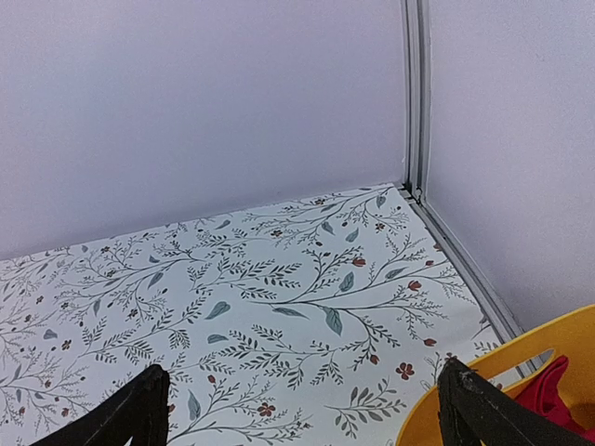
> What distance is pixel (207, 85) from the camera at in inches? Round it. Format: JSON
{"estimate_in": 16}
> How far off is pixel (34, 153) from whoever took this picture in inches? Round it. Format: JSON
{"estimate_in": 16}
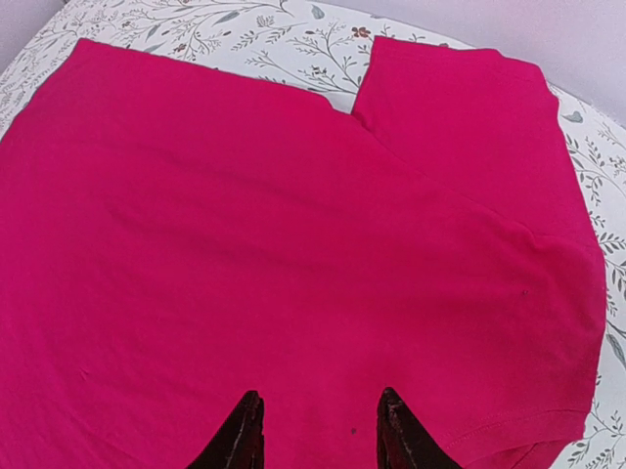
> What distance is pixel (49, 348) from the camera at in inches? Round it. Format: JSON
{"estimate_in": 8}
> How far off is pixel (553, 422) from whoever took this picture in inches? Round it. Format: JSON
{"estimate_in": 6}
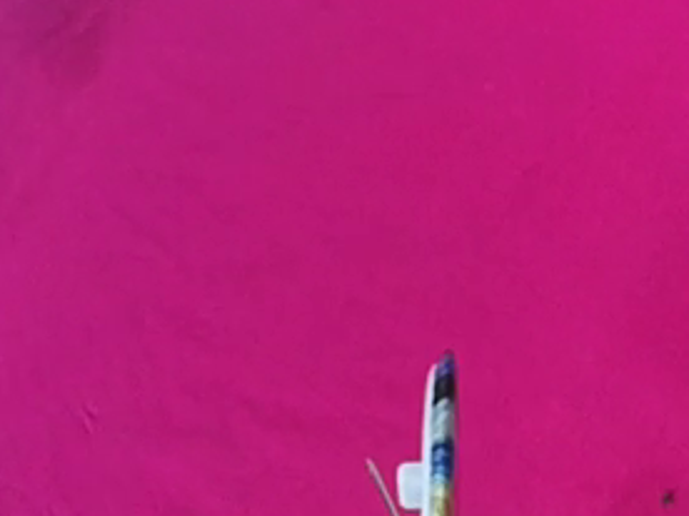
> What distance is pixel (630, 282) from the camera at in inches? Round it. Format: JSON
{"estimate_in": 7}
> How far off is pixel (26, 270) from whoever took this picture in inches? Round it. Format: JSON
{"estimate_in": 13}
